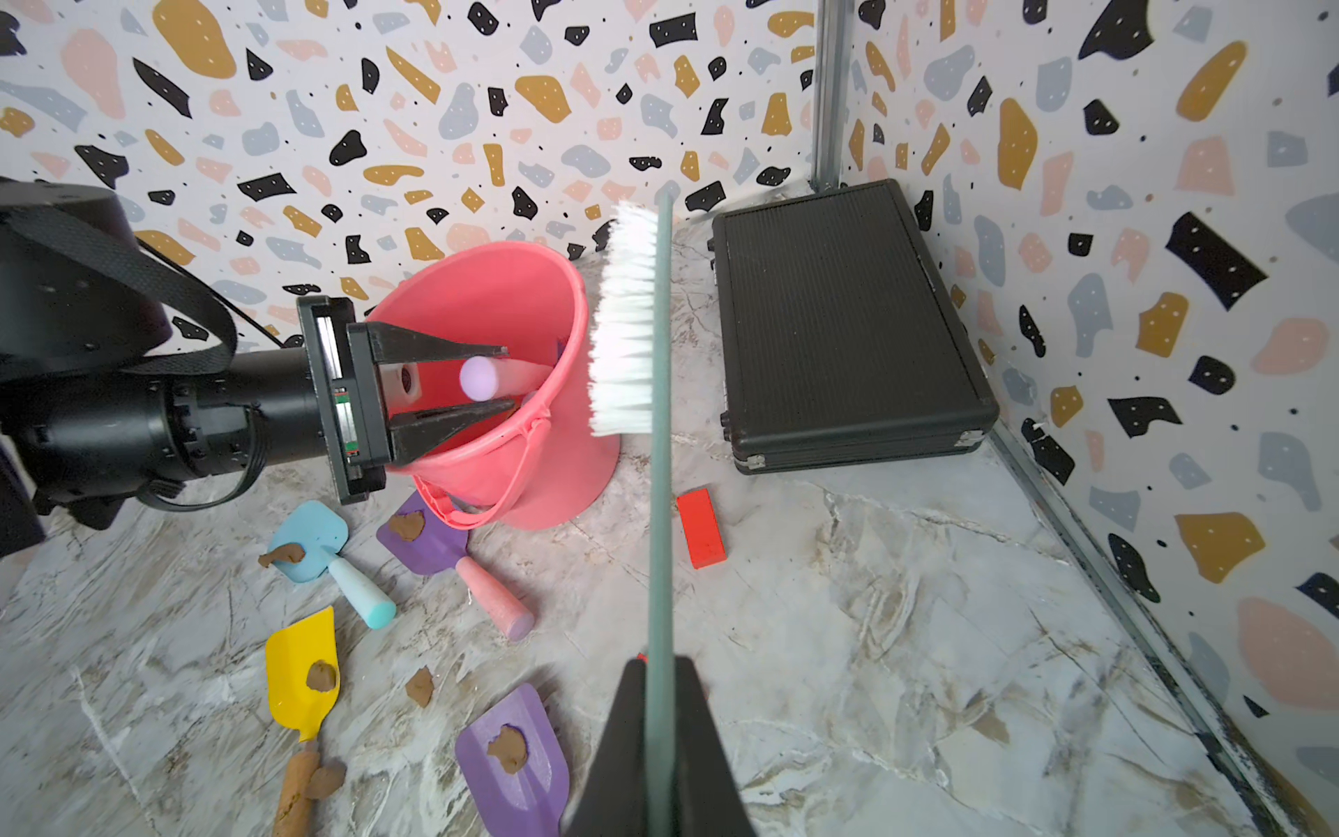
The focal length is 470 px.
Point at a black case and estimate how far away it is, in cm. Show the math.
Position in the image: (853, 370)
Edges: (722, 337), (955, 313)
Apparent size = √((955 - 722)² + (337 - 313)²) = 234 px
True size ≈ 20.1 cm
Distance = focal length · true size / apparent size = 470 · 20.1 / 234 = 40.4 cm
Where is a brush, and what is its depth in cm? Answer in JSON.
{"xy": [630, 338], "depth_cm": 11.7}
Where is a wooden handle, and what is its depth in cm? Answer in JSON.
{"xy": [295, 806], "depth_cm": 35.8}
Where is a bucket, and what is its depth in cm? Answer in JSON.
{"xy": [527, 463], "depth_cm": 31.5}
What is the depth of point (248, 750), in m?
0.41
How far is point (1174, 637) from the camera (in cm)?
34.4
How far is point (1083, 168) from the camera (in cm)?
32.0
